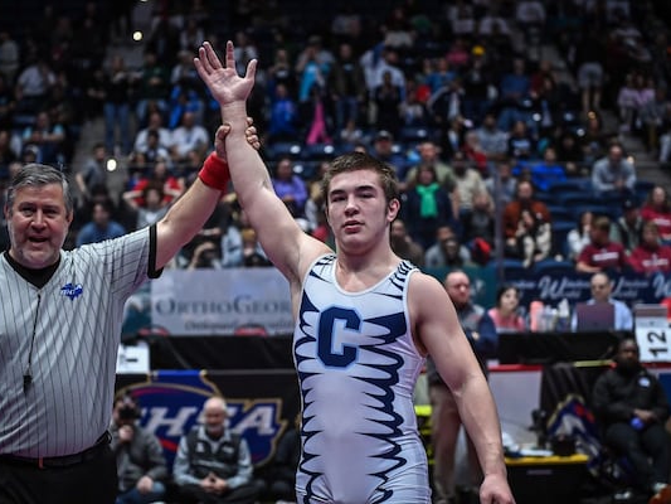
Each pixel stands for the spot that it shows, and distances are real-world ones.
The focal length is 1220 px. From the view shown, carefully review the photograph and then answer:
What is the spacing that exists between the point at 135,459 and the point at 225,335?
6.29ft

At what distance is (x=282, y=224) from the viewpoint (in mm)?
4938

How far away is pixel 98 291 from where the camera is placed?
495 centimetres

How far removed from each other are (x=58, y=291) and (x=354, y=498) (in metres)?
1.45

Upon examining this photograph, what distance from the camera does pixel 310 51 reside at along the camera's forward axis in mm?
20767

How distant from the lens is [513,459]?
10.8 m

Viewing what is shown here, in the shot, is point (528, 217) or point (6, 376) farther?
point (528, 217)

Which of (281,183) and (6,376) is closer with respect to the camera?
(6,376)

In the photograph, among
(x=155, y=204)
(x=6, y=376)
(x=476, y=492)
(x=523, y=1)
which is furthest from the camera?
(x=523, y=1)

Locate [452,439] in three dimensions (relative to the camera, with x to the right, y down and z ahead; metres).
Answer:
(0.97, 1.55, 10.13)

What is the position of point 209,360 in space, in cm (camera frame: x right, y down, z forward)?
(-126, 109, 1225)

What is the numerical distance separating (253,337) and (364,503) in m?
7.88

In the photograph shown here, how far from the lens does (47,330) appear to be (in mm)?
4762

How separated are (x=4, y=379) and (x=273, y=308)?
862cm

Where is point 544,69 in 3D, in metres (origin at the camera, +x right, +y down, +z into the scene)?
(3.65, -3.18, 21.35)

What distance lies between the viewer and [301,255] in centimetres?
485

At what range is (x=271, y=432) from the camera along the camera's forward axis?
37.3 feet

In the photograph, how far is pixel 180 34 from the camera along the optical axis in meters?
21.7

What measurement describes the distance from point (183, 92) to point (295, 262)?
583 inches

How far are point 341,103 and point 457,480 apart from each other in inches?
412

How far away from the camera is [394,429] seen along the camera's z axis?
4.44 meters

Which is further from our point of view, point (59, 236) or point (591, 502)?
point (591, 502)

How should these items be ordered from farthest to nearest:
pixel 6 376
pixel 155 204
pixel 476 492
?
pixel 155 204, pixel 476 492, pixel 6 376
